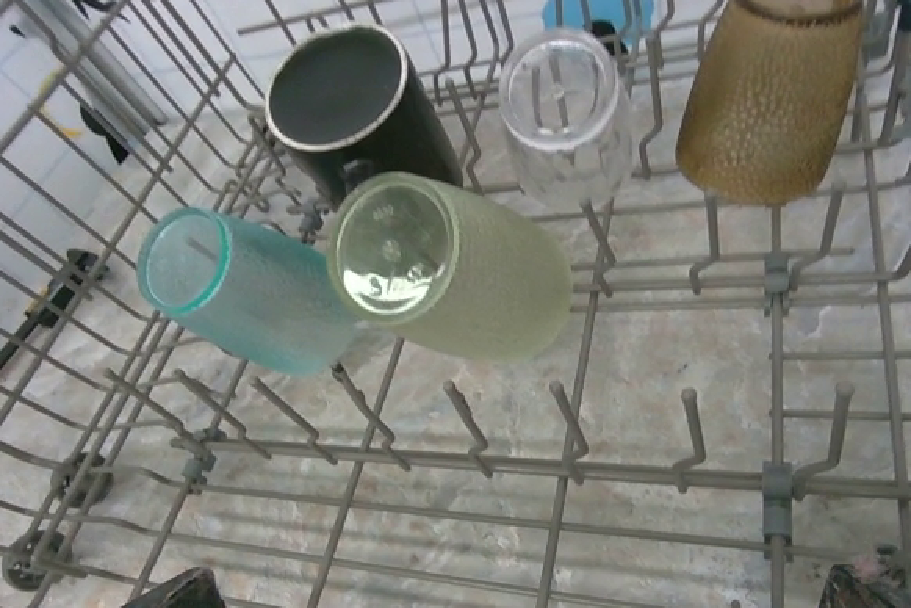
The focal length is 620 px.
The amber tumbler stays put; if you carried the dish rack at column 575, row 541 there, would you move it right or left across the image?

right

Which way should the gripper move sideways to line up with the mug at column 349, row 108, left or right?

left

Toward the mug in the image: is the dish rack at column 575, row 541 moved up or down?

up

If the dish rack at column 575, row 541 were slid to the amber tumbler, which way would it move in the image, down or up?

up

